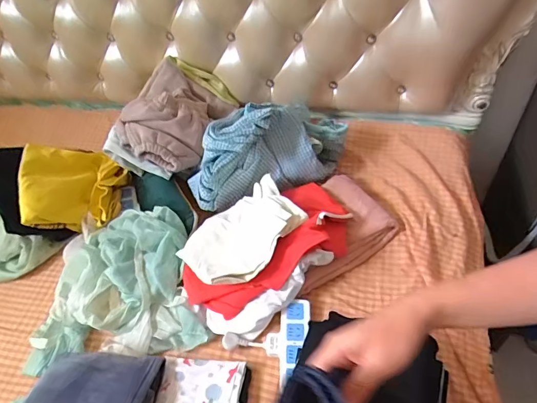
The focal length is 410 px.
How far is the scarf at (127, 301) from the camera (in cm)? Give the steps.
Endpoints: (22, 369), (211, 336)
Physical span: about 41.0 cm
Apparent span = sqrt((211 - 22)^2 + (369 - 336)^2) = 192 px
Distance from the camera = focal length * physical span / apparent span = 410 * 41.0 / 192 = 87.6 cm
